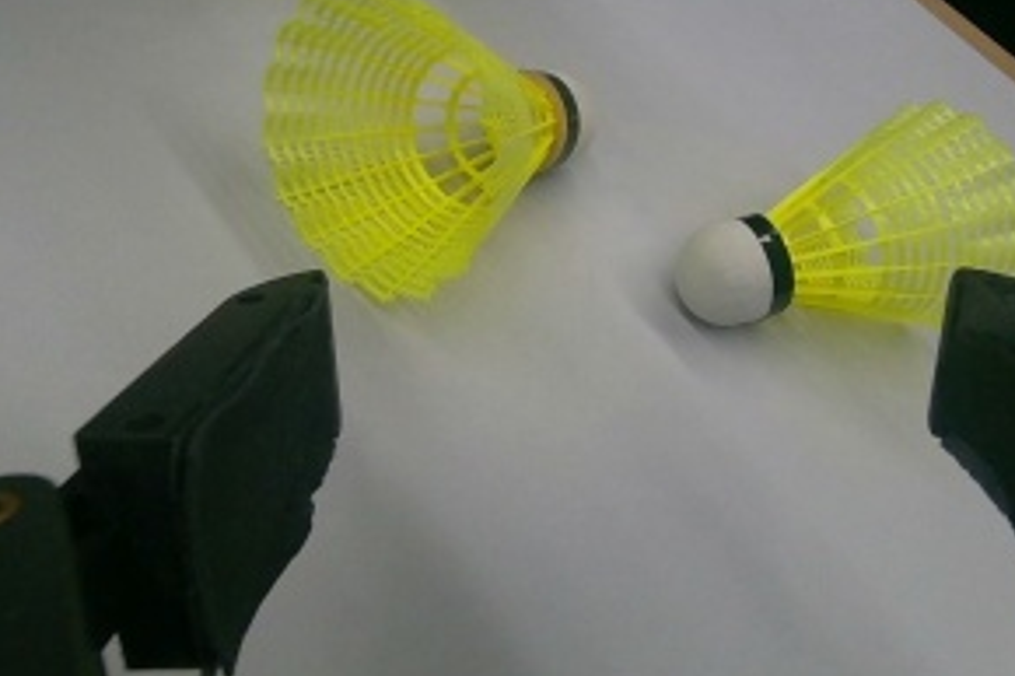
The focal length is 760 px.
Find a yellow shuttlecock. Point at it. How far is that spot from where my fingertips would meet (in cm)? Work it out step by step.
Where the fingertips would meet: at (629, 303), depth ≈ 11.2 cm
Yellow shuttlecock: at (918, 208), depth ≈ 18.5 cm
Forward = object depth - fingertip depth = 18.5 - 11.2 = 7.3 cm
Right of the fingertips ≈ 7.7 cm
Down from the fingertips ≈ -1.9 cm
Distance = sqrt(forward^2 + right^2 + down^2) = sqrt(7.3^2 + 7.7^2 + (-1.9)^2) = 10.8 cm
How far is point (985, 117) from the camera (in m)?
0.349
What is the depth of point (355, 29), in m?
0.162
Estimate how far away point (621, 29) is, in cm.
27.6
